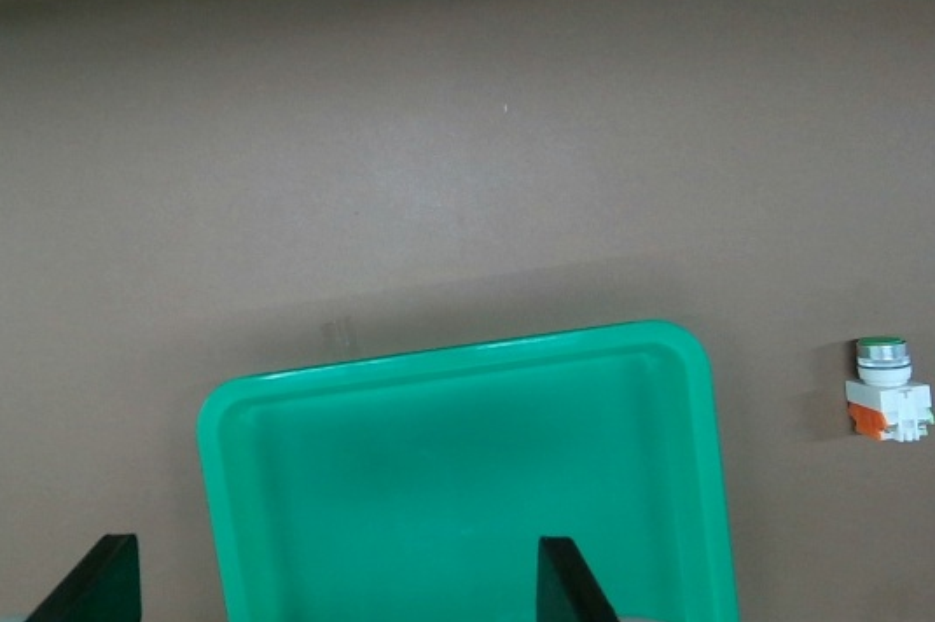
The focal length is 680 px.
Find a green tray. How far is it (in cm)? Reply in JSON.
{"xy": [383, 490], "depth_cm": 47.0}
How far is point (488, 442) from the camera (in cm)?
46.4
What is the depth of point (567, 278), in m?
0.455
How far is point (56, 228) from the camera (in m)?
0.469
